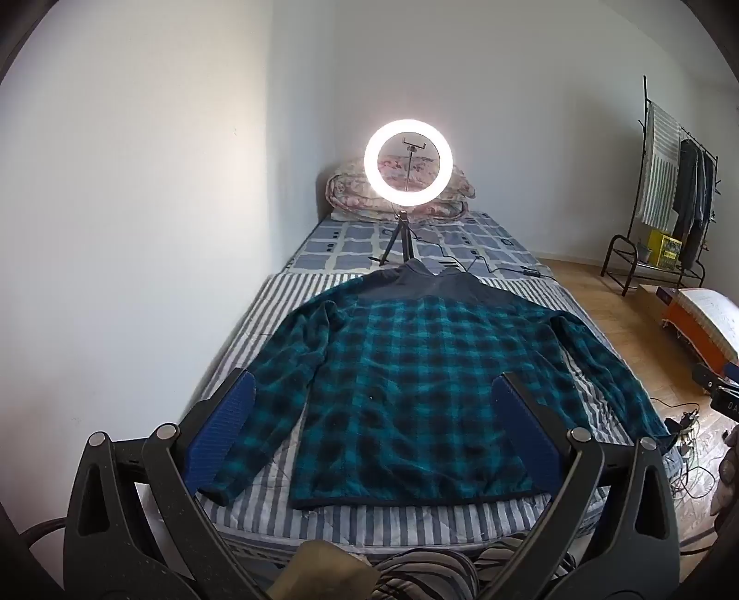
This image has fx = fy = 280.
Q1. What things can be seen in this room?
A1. There is a bed with a plaid top spread on it, a lit ring light on a tripod, folded floral bedding, a clothes rack with hanging items, and a pair of gripper jaws.

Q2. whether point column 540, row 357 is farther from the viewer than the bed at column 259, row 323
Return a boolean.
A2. False

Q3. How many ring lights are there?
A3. There is one ring light.

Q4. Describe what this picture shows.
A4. A long-sleeved teal and black checked garment lies spread out on a bed between two dark gripper jaws, with a glowing round lamp behind it in a white-walled room.

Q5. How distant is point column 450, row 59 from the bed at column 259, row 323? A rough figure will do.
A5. 78 inches

